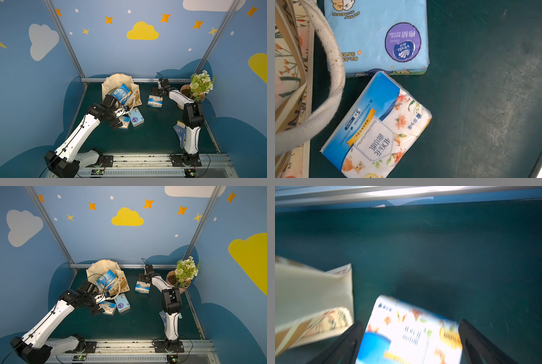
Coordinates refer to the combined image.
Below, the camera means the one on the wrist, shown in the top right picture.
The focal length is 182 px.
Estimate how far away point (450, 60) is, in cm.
27.8
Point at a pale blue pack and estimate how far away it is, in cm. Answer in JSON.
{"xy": [377, 26], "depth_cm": 23.4}
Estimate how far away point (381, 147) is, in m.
0.220
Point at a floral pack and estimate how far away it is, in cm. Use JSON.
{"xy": [377, 134], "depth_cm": 21.9}
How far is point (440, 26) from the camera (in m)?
0.279
